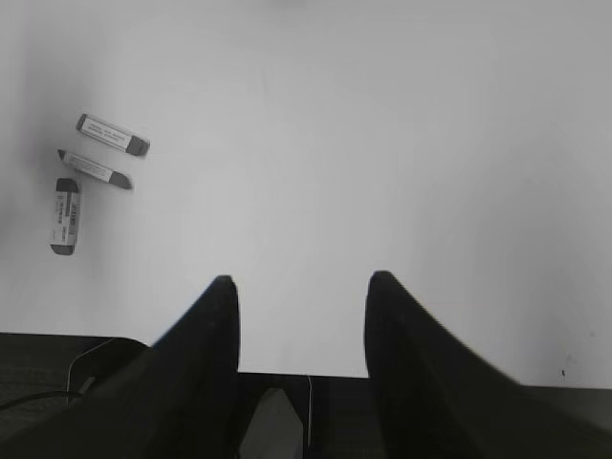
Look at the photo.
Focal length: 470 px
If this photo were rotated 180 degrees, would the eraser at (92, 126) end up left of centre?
no
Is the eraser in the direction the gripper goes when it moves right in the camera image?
no
